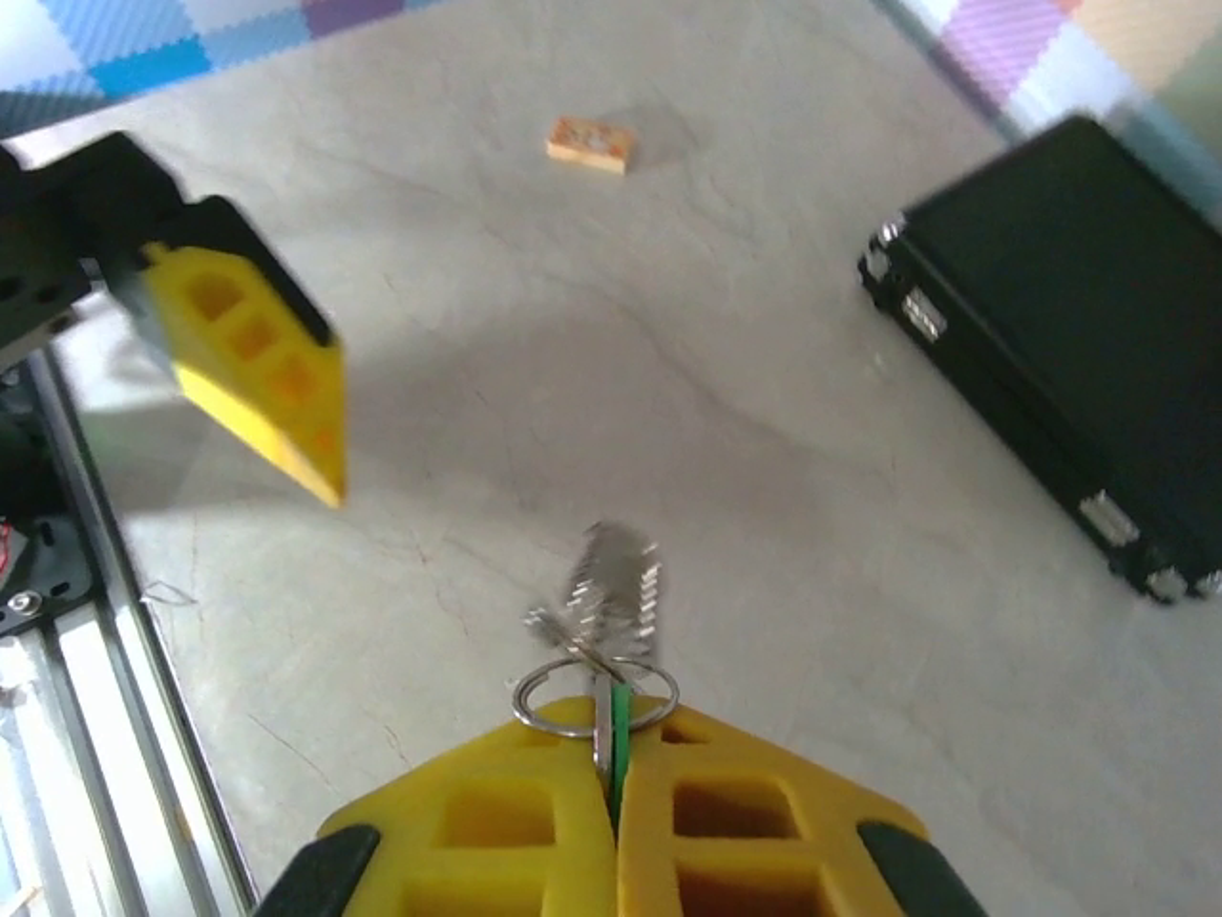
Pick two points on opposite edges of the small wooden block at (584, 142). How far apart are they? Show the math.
Actual size ~ 6.2 cm
Edges: (551, 135), (631, 152)
Size in pixels = sqrt((631 - 551)**2 + (152 - 135)**2) = 82 px
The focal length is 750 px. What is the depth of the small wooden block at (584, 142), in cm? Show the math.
Depth = focal length * actual size / size in pixels = 750 * 6.2 / 82 = 56.7 cm
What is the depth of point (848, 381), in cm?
51.8
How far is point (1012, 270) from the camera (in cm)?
47.9
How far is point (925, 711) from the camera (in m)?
0.44
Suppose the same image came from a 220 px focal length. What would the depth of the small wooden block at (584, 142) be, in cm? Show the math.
Depth = focal length * actual size / size in pixels = 220 * 6.2 / 82 = 16.6 cm
